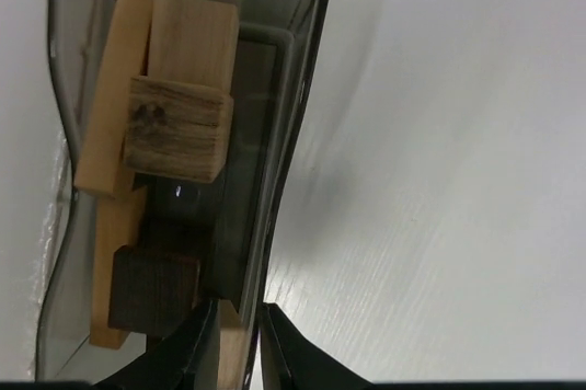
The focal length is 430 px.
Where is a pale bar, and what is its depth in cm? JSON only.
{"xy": [110, 105], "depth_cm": 15.1}
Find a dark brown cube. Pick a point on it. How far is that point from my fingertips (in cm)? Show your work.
Where the fingertips would meet: at (235, 315), depth ≈ 14.9 cm
Dark brown cube: at (153, 291), depth ≈ 15.0 cm
Forward = object depth - fingertip depth = 15.0 - 14.9 = 0.1 cm
Right of the fingertips ≈ -2.8 cm
Down from the fingertips ≈ -0.8 cm
Straight-line distance = √(forward² + right² + down²) = √(0.1² + (-2.8)² + (-0.8)²) = 2.9 cm
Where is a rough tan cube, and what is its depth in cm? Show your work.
Position in the image: (179, 127)
Edges: (168, 177), (184, 83)
Size in the image = √((184 - 168)² + (177 - 83)²) = 95 px
Actual size ≈ 2.9 cm
Depth = focal length × actual size / size in the image = 430 × 2.9 / 95 = 13.1 cm
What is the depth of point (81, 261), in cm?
21.0
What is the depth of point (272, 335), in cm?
11.2
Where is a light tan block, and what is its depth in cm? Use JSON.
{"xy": [237, 357], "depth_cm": 17.3}
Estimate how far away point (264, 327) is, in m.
0.13
